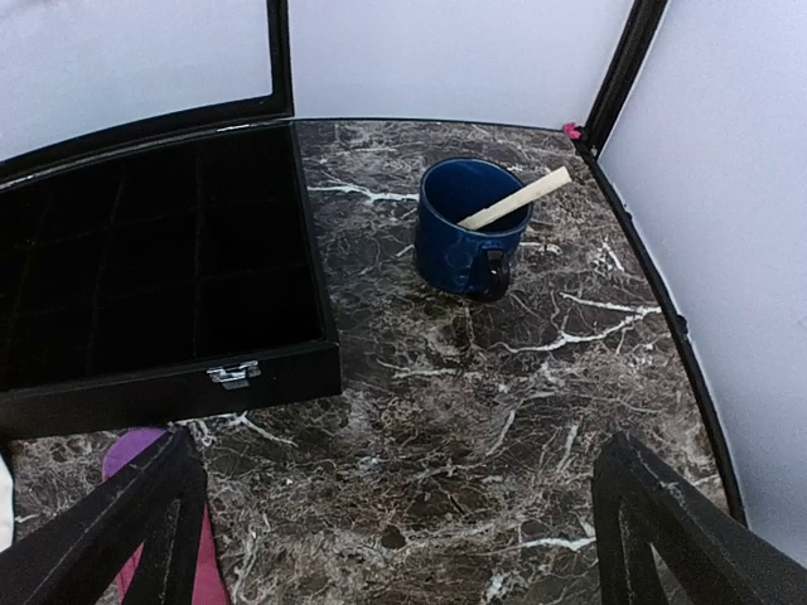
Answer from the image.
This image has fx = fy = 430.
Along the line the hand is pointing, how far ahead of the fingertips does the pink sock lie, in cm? roughly 2.7 cm
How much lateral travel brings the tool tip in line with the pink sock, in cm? left 11.8 cm
